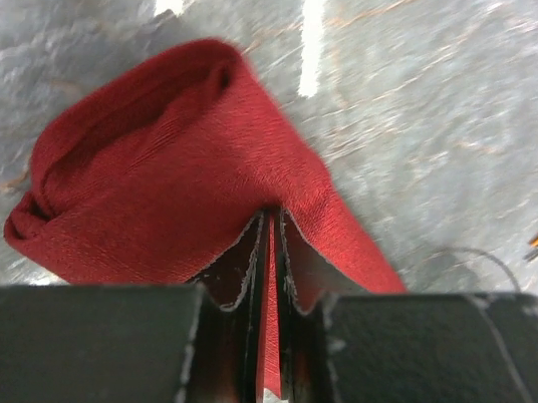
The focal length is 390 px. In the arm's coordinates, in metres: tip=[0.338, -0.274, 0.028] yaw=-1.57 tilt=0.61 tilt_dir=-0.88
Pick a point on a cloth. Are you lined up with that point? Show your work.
Cloth: at (153, 171)
Spot straight below the gripper: (271, 217)
Offset right in the image: about -0.039 m
Offset up in the image: about 0.028 m
Image right, in the arm's axes = (cos(yaw), sin(yaw)) = (cos(-1.57), sin(-1.57)) = (0.001, -1.000)
Image up, in the arm's axes = (-sin(yaw), cos(yaw)) = (1.000, 0.001)
Move = offset right * image right + offset up * image up = -0.039 * (0.001, -1.000) + 0.028 * (1.000, 0.001) = (0.028, 0.039) m
Goal = tip + move = (0.338, -0.274) + (0.028, 0.039) = (0.366, -0.235) m
Distance to move = sqrt(0.028^2 + 0.039^2) = 0.048 m
Lined up (within 0.02 m)? 0.048 >= 0.02, so no
